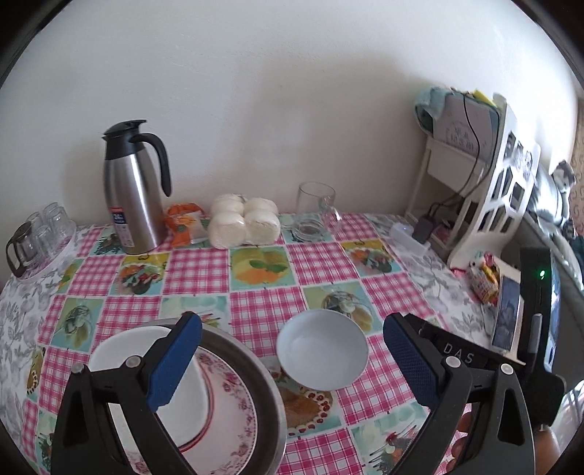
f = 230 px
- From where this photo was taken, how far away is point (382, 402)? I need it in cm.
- 23.5 centimetres
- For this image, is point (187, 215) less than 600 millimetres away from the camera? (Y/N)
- Y
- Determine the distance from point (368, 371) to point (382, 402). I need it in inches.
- 2.1 inches
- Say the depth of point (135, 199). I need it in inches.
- 13.7 inches
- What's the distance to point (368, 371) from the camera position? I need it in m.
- 0.275 metres
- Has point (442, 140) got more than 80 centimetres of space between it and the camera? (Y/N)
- N
